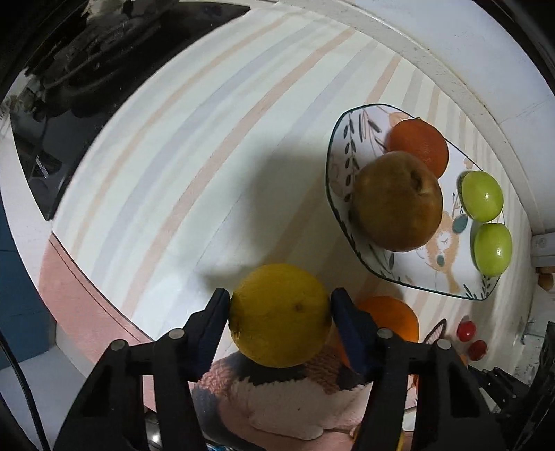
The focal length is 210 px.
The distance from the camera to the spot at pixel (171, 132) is 154 millimetres.
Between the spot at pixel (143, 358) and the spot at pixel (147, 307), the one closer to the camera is the spot at pixel (143, 358).
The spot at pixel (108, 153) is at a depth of 145 millimetres.
